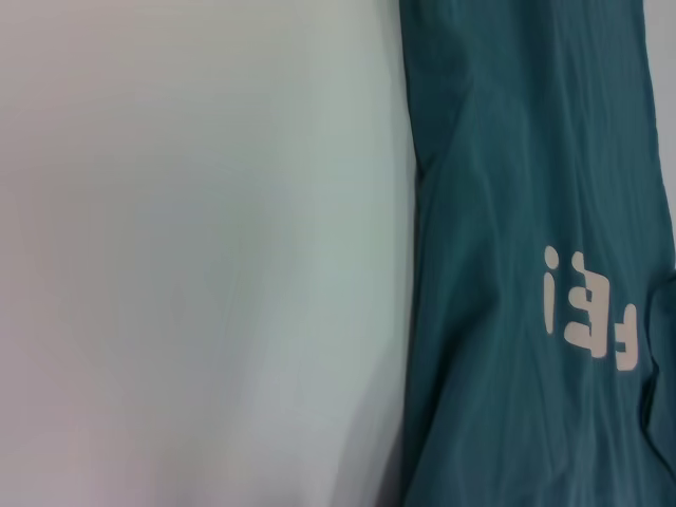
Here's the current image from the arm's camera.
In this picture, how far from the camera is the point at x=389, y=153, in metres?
Roughly 0.249 metres.
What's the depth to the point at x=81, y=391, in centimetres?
Roughly 13.7 centimetres.
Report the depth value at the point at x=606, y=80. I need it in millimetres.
Roughly 544 millimetres.
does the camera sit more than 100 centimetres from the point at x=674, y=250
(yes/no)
No.
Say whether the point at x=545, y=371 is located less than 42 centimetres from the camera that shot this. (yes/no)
Yes.
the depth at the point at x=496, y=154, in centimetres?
Roughly 28.7 centimetres.
